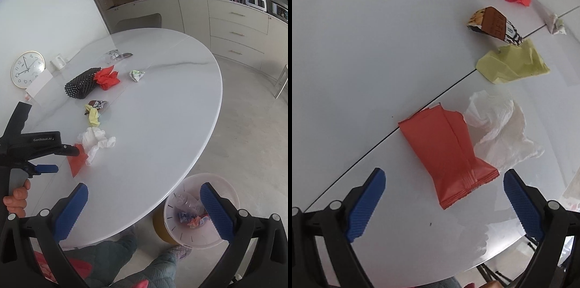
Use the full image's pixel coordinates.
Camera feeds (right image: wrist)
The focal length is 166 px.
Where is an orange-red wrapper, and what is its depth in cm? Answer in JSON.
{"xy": [447, 153], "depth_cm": 12.7}
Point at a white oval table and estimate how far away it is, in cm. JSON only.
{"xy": [313, 75], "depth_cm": 10.9}
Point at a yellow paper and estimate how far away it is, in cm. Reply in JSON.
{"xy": [514, 64], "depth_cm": 13.0}
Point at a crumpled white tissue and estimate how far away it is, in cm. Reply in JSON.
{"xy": [498, 131], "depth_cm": 13.6}
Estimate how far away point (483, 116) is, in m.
0.135
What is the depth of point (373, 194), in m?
0.090
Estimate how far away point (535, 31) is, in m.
0.185
